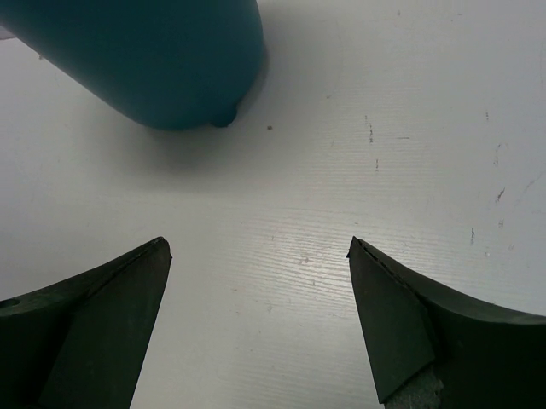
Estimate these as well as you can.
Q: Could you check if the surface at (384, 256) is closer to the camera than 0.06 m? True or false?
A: false
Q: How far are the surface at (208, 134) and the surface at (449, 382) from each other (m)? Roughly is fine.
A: 0.38
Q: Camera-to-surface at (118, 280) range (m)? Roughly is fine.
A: 0.10
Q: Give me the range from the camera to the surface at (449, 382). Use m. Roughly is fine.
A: 0.07
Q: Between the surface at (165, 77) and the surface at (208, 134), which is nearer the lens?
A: surface at (165, 77)
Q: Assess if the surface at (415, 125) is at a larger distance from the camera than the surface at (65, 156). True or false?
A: false
